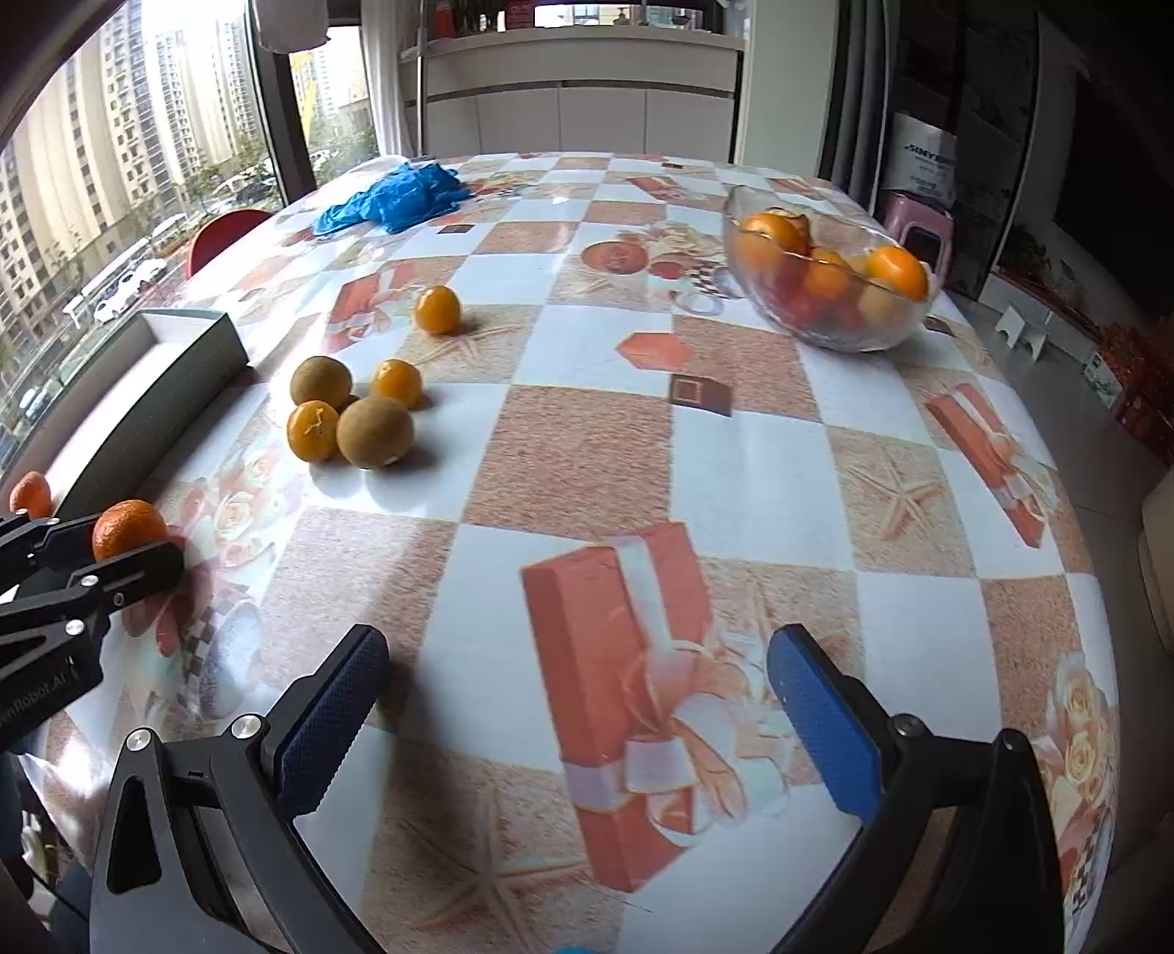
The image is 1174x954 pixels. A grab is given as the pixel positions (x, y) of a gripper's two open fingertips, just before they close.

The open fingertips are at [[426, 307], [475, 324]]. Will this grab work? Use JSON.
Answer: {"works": true}

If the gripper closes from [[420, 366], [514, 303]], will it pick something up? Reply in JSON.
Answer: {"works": false, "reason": "misses"}

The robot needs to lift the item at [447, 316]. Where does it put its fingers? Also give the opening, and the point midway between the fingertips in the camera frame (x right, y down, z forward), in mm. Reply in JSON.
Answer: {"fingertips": [[395, 335], [485, 309]], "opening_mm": 45, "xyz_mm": [-65, -87, 198]}

